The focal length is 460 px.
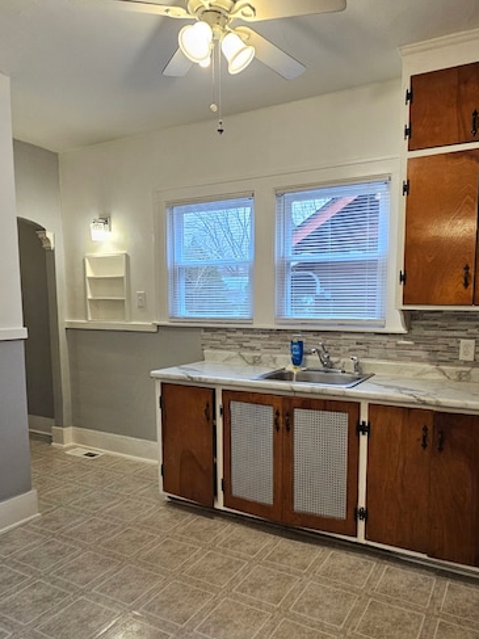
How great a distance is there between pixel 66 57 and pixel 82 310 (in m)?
2.15

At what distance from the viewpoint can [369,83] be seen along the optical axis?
2867mm

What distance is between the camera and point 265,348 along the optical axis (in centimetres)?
332

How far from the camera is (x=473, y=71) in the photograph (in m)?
2.28

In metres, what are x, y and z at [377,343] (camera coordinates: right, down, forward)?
(0.88, 0.16, 2.82)

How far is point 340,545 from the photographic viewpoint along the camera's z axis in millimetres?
2426

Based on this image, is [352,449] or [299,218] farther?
[299,218]

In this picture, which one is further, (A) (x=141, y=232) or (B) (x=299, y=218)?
(A) (x=141, y=232)

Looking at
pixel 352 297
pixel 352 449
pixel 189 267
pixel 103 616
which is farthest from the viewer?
pixel 189 267

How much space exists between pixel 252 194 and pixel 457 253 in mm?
1554

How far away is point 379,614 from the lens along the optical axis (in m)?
1.84

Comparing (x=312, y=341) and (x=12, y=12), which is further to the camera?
(x=312, y=341)

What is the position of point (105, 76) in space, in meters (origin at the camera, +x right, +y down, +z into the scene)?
(-0.75, -1.38, 2.92)

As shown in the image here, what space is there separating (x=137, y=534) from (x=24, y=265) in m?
3.16

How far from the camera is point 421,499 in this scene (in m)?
2.12

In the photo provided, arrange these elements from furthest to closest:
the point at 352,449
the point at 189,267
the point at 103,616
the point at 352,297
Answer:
the point at 189,267
the point at 352,297
the point at 352,449
the point at 103,616

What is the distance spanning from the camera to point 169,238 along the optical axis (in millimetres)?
3789

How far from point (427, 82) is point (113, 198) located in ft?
8.57

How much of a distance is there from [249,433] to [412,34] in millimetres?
2243

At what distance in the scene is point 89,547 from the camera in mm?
2542

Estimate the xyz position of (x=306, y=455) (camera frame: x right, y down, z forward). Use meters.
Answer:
(0.38, 0.77, 2.47)

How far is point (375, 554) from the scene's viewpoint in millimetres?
2316

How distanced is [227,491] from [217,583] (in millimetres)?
689
